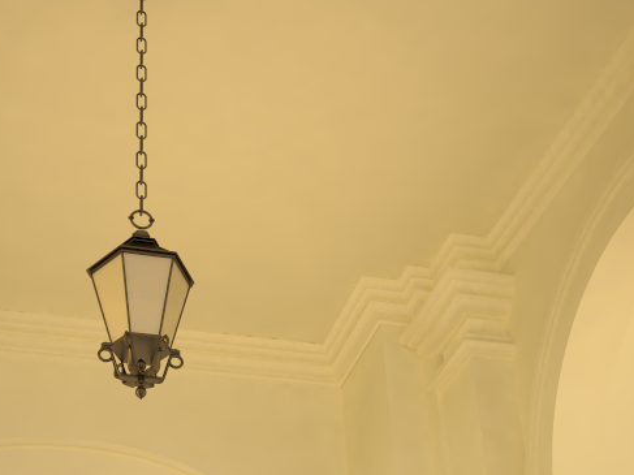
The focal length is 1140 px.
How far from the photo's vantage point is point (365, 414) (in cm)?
902

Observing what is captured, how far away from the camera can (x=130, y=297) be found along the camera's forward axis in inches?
204

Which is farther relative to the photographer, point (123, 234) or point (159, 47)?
point (123, 234)

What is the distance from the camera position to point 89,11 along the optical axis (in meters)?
6.74

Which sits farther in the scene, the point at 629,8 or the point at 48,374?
the point at 48,374

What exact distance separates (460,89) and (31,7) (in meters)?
2.55

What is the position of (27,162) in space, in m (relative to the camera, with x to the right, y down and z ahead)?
(-1.86, -0.47, 7.66)

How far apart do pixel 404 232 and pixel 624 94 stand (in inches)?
75.1

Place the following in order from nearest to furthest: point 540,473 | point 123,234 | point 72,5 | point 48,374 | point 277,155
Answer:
point 72,5, point 540,473, point 277,155, point 123,234, point 48,374

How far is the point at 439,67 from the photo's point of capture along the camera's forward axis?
7.25 meters

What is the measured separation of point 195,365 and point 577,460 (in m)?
3.46

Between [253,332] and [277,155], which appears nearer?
[277,155]

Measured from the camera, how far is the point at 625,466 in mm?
12275

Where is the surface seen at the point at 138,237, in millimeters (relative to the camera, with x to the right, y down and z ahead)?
(-835, 3, 5484)

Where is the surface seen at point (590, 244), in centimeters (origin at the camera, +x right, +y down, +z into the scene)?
(167, 5, 721)

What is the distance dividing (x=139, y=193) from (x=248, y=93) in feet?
3.82

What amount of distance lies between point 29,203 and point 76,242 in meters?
0.50

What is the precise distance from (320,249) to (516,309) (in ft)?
4.90

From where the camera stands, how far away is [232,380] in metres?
9.44

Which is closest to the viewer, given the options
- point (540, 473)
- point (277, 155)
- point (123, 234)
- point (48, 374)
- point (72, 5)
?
point (72, 5)

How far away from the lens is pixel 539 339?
7.79 metres

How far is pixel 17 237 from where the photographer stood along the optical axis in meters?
8.27

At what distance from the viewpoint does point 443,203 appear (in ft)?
27.2
